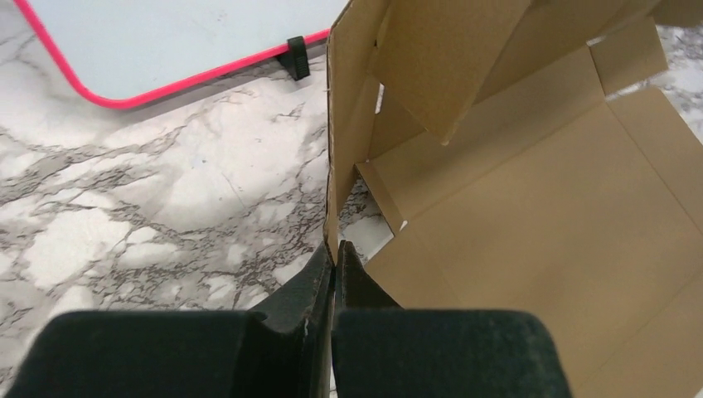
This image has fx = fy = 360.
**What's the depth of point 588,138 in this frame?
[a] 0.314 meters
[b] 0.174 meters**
a

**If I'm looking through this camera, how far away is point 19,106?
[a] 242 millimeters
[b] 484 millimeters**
a

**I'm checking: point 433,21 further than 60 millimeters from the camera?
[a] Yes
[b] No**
a

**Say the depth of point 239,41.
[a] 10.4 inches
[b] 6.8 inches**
a

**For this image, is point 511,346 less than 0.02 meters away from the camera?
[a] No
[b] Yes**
a

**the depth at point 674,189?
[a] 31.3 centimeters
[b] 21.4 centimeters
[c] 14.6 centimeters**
a

